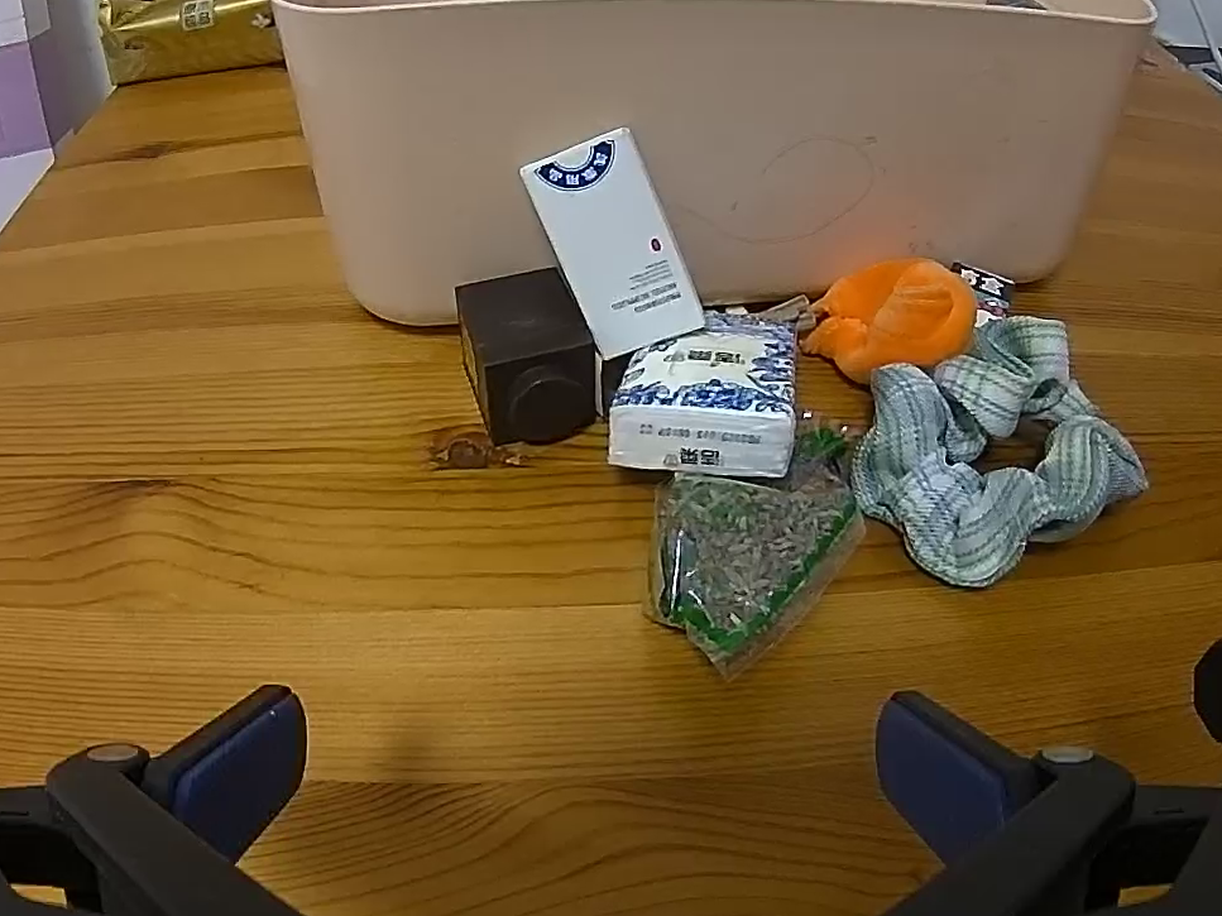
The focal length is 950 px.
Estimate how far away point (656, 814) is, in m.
0.198
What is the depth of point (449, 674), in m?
0.223
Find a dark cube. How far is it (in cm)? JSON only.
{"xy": [523, 354], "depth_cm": 25.6}
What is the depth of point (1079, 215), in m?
0.303
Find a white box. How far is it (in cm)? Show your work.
Location: (612, 236)
Edges: (573, 147), (654, 345)
Size in the image = √((654 - 573)² + (345 - 147)²) = 214 px
Real size ≈ 5.9 cm
Depth = focal length · real size / size in the image = 950 · 5.9 / 214 = 26.2 cm
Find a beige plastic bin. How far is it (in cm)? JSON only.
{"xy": [719, 80], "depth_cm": 23.8}
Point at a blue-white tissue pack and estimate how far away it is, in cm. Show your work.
Location: (705, 393)
Edges: (620, 386), (795, 401)
Size in the image = √((795 - 620)² + (401 - 386)²) = 176 px
Real size ≈ 4.5 cm
Depth = focal length · real size / size in the image = 950 · 4.5 / 176 = 24.3 cm
